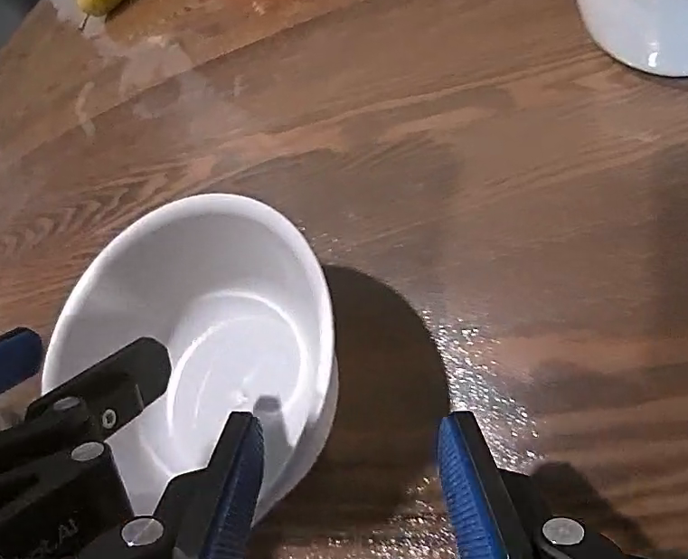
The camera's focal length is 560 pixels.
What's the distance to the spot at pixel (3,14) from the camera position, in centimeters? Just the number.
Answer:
112.4
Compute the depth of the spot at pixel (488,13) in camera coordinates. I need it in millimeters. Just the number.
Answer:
234
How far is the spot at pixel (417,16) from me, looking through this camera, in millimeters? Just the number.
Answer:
251
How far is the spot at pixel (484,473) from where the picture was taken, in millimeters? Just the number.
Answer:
97
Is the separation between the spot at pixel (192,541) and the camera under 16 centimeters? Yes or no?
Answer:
Yes.
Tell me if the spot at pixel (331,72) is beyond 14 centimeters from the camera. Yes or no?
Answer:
Yes.
